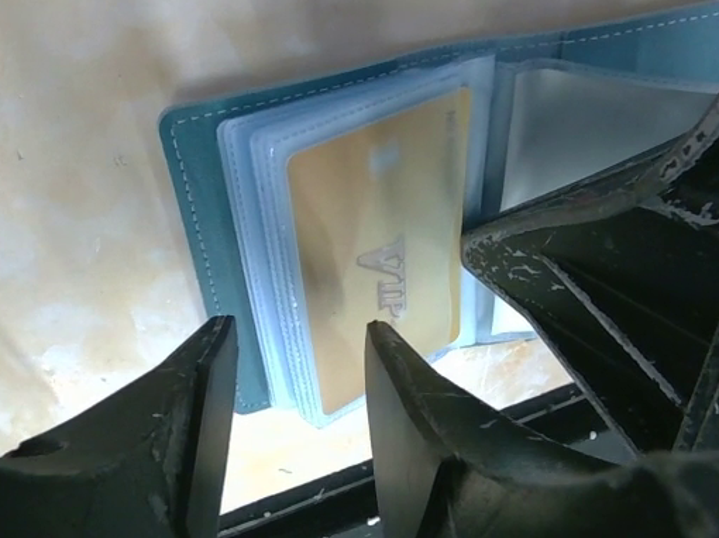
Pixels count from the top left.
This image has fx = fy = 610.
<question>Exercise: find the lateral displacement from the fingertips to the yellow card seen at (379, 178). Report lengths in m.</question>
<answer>It comes to 0.021 m to the right.</answer>
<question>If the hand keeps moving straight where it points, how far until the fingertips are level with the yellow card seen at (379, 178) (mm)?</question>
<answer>The yellow card seen at (379, 178): 31 mm.</answer>
